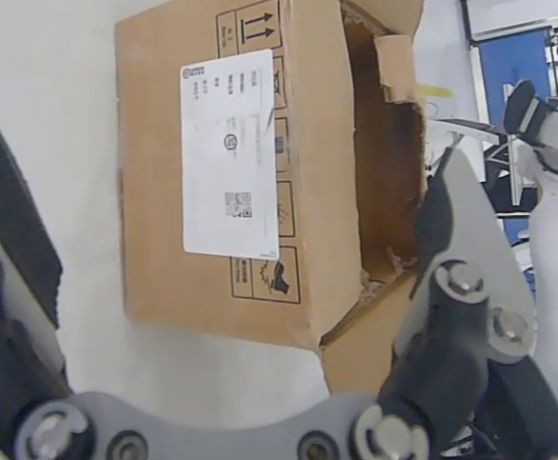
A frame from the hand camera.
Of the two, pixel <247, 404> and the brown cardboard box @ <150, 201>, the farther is pixel <247, 404>.
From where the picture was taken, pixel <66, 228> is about 0.311 m away.
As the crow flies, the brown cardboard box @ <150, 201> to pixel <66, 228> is 0.062 m.
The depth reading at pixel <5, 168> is 0.094 m.
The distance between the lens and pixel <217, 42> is 0.273 m.
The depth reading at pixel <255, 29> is 0.258 m.
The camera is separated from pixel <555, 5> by 4.870 m.
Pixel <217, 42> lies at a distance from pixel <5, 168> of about 0.209 m.
